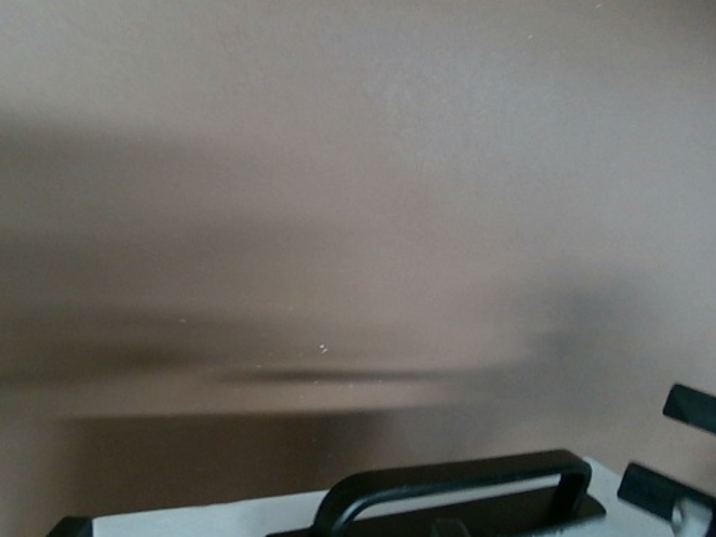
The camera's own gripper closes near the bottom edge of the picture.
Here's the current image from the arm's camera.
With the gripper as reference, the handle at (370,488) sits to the right.
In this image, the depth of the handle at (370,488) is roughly 9.0 inches.
